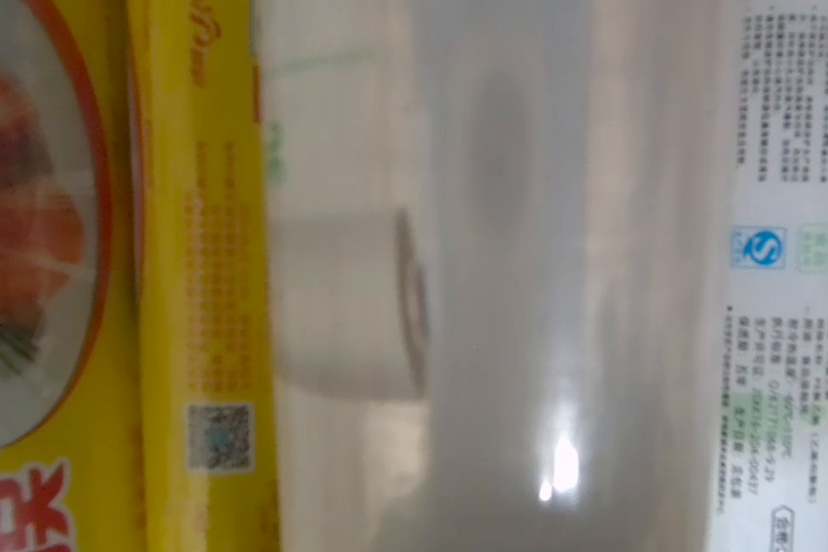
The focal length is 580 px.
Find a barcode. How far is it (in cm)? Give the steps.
Position in the image: (220, 425)
Endpoints: (219, 404), (221, 474)
Span in pixels = sqrt((221 - 219)**2 + (474 - 404)**2) = 70 px
True span ~ 1.1 cm
Distance from the camera = focal length * true span / span in pixels = 580 * 1.1 / 70 = 9.1 cm
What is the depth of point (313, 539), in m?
0.05
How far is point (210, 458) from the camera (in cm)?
9.3
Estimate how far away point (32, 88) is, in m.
0.09
